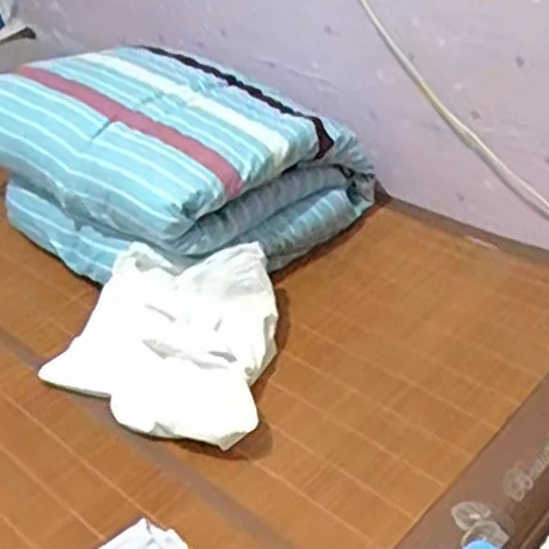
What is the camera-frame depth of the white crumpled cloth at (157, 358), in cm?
127.9
